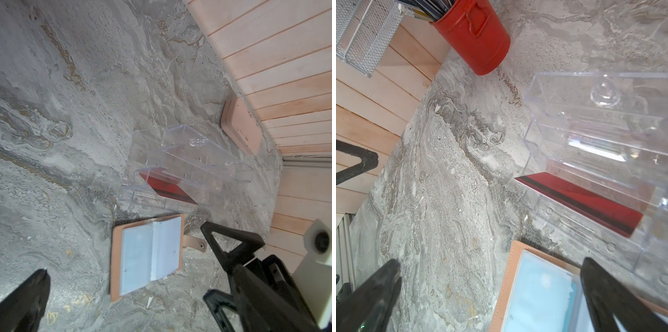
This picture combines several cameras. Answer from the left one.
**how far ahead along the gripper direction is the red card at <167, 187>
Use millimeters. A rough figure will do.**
224 mm from the fingertips.

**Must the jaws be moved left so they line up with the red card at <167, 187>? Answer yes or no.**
No

